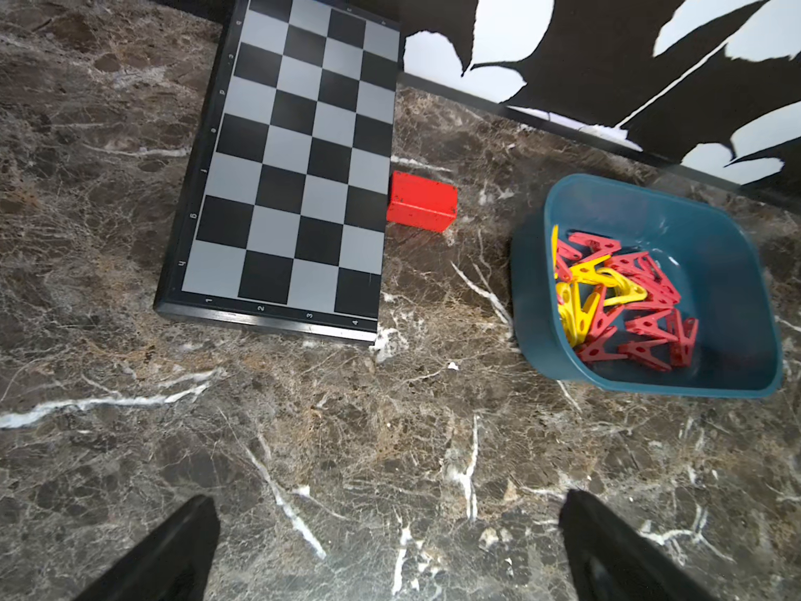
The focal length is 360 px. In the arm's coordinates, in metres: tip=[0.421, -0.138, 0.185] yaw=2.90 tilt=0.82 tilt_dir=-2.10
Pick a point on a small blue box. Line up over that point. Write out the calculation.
Small blue box: pixel (694, 240)
Where the gripper would land: (315, 458)
Error right in the image ≈ 0.375 m
Error up in the image ≈ 0.192 m
Image right, in the arm's axes = (cos(yaw), sin(yaw)) = (cos(2.90), sin(2.90)) = (-0.971, 0.239)
Image up, in the arm's axes = (-sin(yaw), cos(yaw)) = (-0.239, -0.971)
Move = error right × image right + error up × image up = 0.375 × (-0.971, 0.239) + 0.192 × (-0.239, -0.971) = (-0.410, -0.097) m
Target = tip + move = (0.421, -0.138) + (-0.410, -0.097) = (0.011, -0.235) m
Length of the move = √((-0.410)² + (-0.097)²) = 0.421 m
Lined up to begin with (within 0.02 m)? 0.421 ≥ 0.02, so no
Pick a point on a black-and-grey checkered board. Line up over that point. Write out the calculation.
Black-and-grey checkered board: pixel (286, 246)
Where the gripper would land: (315, 458)
Error right in the image ≈ -0.032 m
Error up in the image ≈ 0.132 m
Image right, in the arm's axes = (cos(yaw), sin(yaw)) = (cos(2.90), sin(2.90)) = (-0.971, 0.239)
Image up, in the arm's axes = (-sin(yaw), cos(yaw)) = (-0.239, -0.971)
Move = error right × image right + error up × image up = -0.032 × (-0.971, 0.239) + 0.132 × (-0.239, -0.971) = (0.000, -0.136) m
Target = tip + move = (0.421, -0.138) + (0.000, -0.136) = (0.421, -0.274) m
Length of the move = √(0.000² + (-0.136)²) = 0.136 m
Lined up to begin with (within 0.02 m)? 0.136 ≥ 0.02, so no
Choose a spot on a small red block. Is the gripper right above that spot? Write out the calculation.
Small red block: pixel (423, 200)
Where the gripper would land: (315, 458)
Error right in the image ≈ 0.073 m
Error up in the image ≈ 0.185 m
Image right, in the arm's axes = (cos(yaw), sin(yaw)) = (cos(2.90), sin(2.90)) = (-0.971, 0.239)
Image up, in the arm's axes = (-sin(yaw), cos(yaw)) = (-0.239, -0.971)
Move = error right × image right + error up × image up = 0.073 × (-0.971, 0.239) + 0.185 × (-0.239, -0.971) = (-0.115, -0.162) m
Target = tip + move = (0.421, -0.138) + (-0.115, -0.162) = (0.306, -0.300) m
Length of the move = √((-0.115)² + (-0.162)²) = 0.199 m
Lined up (within 0.02 m)? 0.199 ≥ 0.02, so no
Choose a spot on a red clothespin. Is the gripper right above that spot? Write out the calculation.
Red clothespin: pixel (638, 350)
Where the gripper would land: (315, 458)
Error right in the image ≈ 0.303 m
Error up in the image ≈ 0.085 m
Image right, in the arm's axes = (cos(yaw), sin(yaw)) = (cos(2.90), sin(2.90)) = (-0.971, 0.239)
Image up, in the arm's axes = (-sin(yaw), cos(yaw)) = (-0.239, -0.971)
Move = error right × image right + error up × image up = 0.303 × (-0.971, 0.239) + 0.085 × (-0.239, -0.971) = (-0.315, -0.010) m
Target = tip + move = (0.421, -0.138) + (-0.315, -0.010) = (0.106, -0.148) m
Length of the move = √((-0.315)² + (-0.010)²) = 0.315 m
Lined up (within 0.02 m)? 0.315 ≥ 0.02, so no
